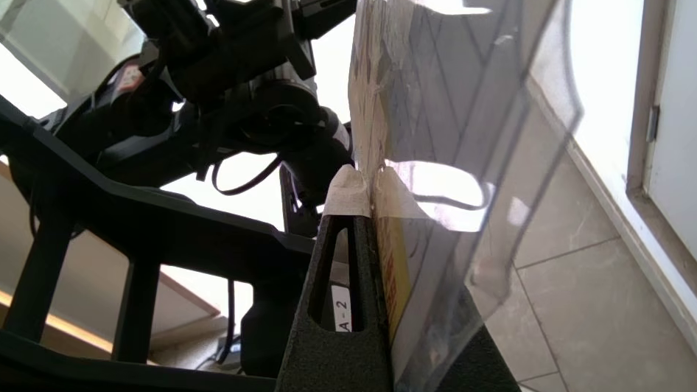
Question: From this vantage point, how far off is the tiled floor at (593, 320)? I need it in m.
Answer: Maybe 1.272 metres.

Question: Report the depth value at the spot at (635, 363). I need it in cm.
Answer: Looks like 118.3 centimetres.

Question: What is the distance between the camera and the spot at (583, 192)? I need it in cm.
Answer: The spot at (583, 192) sits about 148.5 centimetres away.

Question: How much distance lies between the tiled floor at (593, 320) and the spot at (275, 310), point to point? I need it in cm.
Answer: Approximately 127.3 centimetres.

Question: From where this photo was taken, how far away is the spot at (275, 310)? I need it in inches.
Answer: About 9.2 inches.

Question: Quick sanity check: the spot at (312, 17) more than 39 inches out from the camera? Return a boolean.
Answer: false

